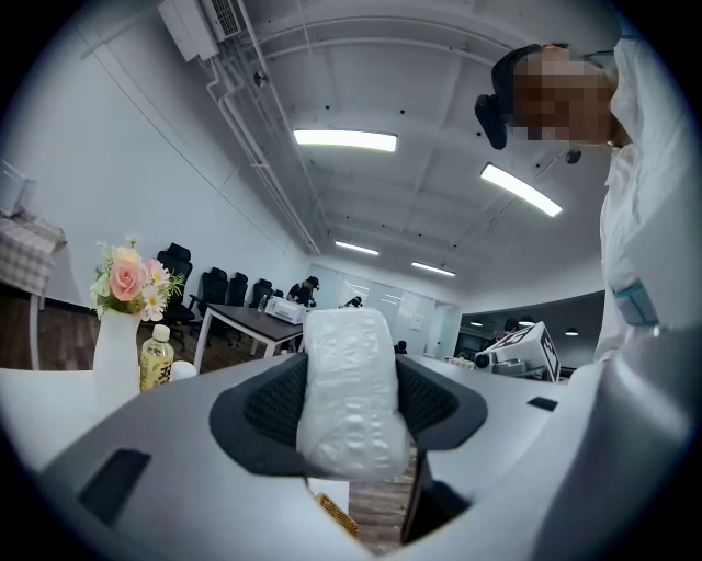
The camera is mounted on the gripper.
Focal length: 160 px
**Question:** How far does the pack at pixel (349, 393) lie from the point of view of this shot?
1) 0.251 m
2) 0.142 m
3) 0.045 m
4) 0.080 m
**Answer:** 4

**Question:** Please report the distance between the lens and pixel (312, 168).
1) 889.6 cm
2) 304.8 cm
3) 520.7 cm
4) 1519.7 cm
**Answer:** 2

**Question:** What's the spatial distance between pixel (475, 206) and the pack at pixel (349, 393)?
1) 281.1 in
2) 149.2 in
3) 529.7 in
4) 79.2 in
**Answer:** 2

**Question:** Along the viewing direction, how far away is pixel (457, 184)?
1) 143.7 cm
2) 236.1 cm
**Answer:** 2

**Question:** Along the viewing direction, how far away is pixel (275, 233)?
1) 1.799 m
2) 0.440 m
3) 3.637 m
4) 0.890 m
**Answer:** 3

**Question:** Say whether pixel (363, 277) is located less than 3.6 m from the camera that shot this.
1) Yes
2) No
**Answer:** 2

